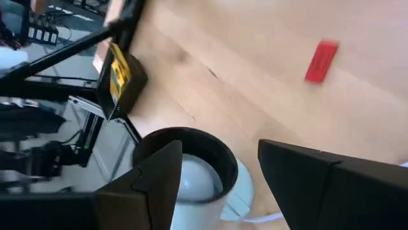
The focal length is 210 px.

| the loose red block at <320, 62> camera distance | 250 mm |
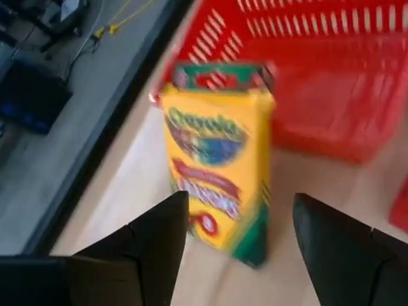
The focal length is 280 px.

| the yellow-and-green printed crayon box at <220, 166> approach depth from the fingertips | 44 mm |
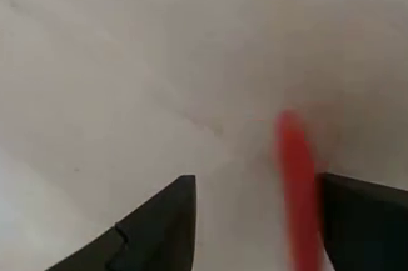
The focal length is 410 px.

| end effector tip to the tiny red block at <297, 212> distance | 11 mm |
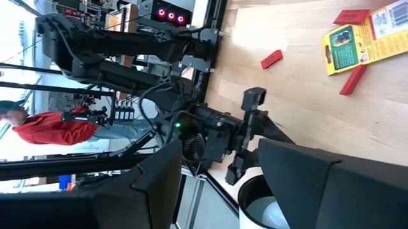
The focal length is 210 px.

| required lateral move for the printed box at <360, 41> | right |
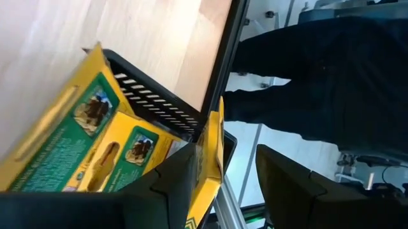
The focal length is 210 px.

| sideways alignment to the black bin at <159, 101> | left 46 mm |
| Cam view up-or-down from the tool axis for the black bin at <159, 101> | up |
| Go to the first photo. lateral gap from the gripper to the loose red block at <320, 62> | right 132 mm |
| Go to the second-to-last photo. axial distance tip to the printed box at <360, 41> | 225 mm |
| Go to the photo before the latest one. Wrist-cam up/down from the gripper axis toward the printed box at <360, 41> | up |
